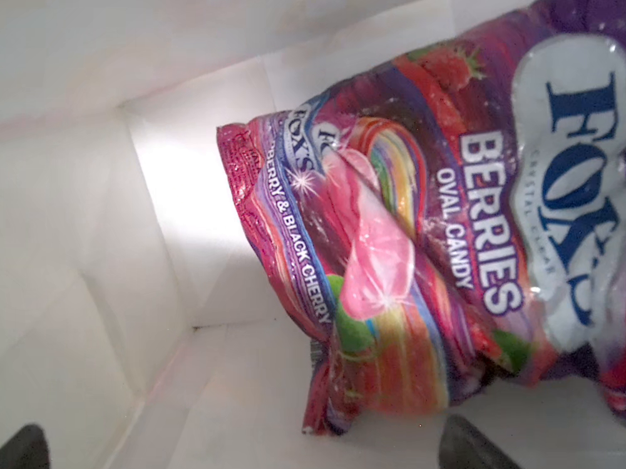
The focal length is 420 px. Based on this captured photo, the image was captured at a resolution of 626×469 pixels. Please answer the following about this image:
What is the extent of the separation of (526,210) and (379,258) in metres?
0.052

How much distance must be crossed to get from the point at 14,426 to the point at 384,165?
0.195 meters

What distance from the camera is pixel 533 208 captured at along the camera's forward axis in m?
0.163

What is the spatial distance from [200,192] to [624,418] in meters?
0.205

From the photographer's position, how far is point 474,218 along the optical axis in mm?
164

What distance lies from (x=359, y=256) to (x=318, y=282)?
22 mm

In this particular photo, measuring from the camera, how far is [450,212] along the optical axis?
16.3 cm

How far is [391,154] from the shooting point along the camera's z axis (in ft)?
0.534

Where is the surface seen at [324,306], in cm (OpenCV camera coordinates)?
(0.3, 2.7, 18.3)

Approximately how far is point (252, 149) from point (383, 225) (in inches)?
2.42

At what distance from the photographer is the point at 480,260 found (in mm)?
166

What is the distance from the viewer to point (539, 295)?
16.9 centimetres

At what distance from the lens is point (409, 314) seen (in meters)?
0.170

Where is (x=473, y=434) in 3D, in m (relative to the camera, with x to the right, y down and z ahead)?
(0.030, 0.037, 0.094)

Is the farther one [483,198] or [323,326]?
[323,326]

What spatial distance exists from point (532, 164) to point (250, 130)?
10.4cm

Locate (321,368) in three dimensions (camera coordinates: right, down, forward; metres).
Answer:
(0.002, 0.054, 0.193)

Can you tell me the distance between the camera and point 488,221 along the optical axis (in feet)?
0.537

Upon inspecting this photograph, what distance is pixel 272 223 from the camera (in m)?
0.181
